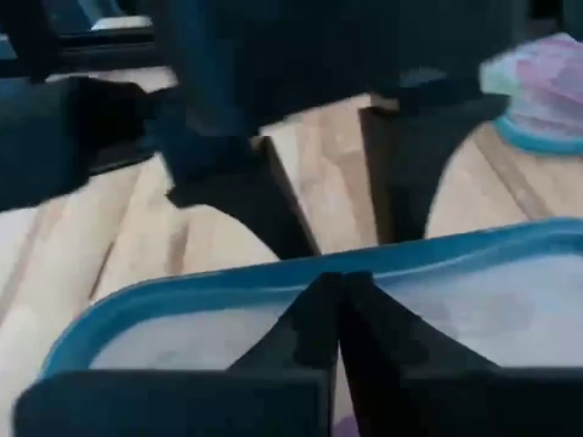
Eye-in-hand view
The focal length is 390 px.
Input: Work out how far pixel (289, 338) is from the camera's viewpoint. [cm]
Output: Approx. 6.6 cm.
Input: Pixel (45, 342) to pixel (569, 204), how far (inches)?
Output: Approx. 9.8 in.
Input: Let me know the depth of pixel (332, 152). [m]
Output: Approx. 0.235 m.
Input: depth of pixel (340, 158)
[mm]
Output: Approx. 231 mm.
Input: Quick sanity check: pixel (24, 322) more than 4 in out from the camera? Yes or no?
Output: Yes.
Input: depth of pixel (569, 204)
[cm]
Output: Approx. 19.4 cm.
